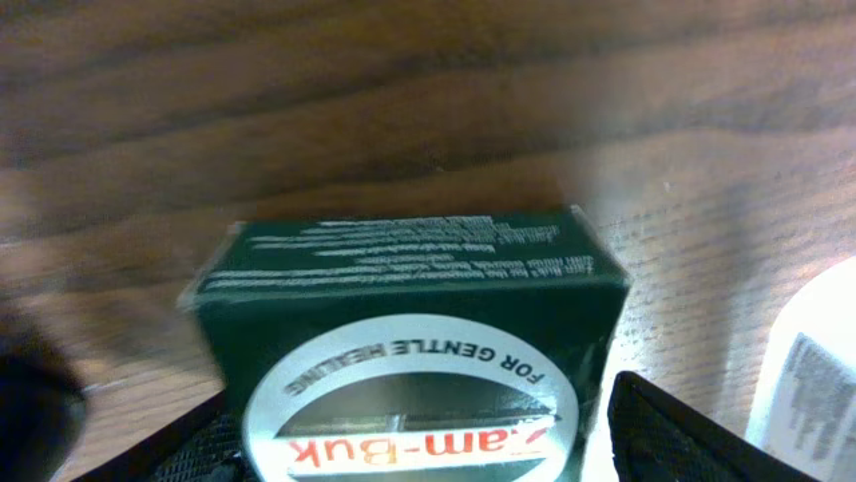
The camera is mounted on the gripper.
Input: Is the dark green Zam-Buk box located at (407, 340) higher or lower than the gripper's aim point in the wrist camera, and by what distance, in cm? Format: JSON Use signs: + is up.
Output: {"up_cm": 3.2}
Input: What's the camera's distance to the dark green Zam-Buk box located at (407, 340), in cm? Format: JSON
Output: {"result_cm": 6.2}
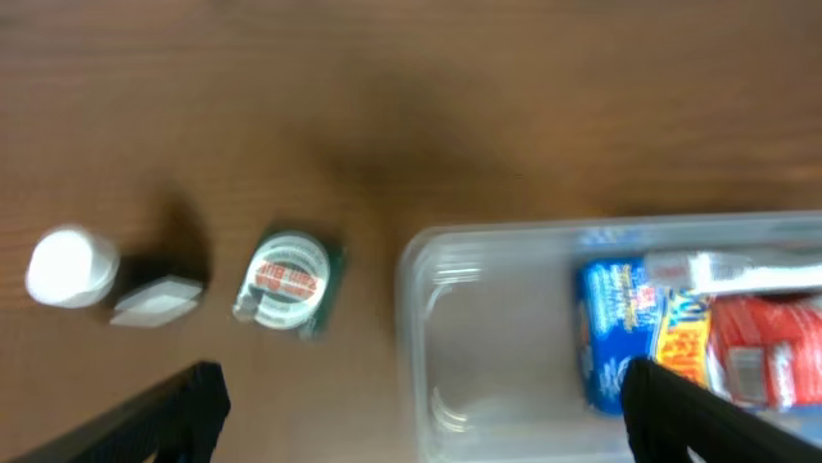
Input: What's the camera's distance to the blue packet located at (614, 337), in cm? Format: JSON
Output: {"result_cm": 27.7}
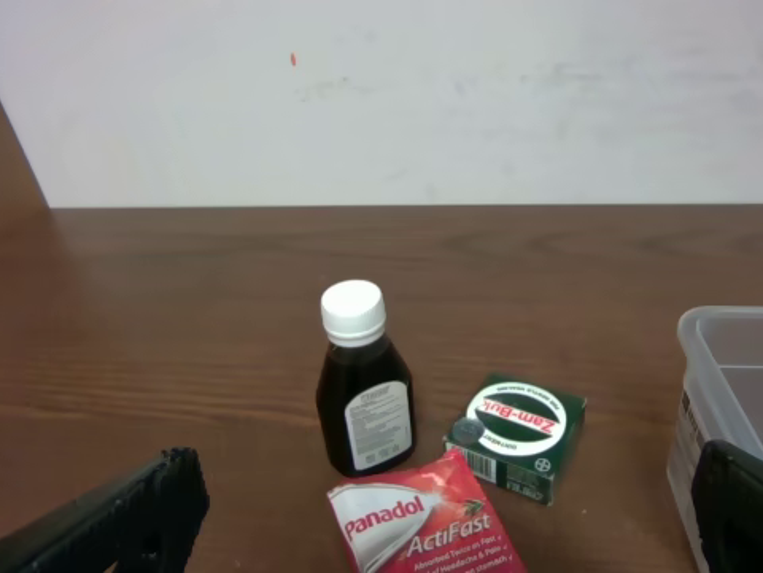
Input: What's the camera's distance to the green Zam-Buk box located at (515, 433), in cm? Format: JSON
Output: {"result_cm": 28.2}
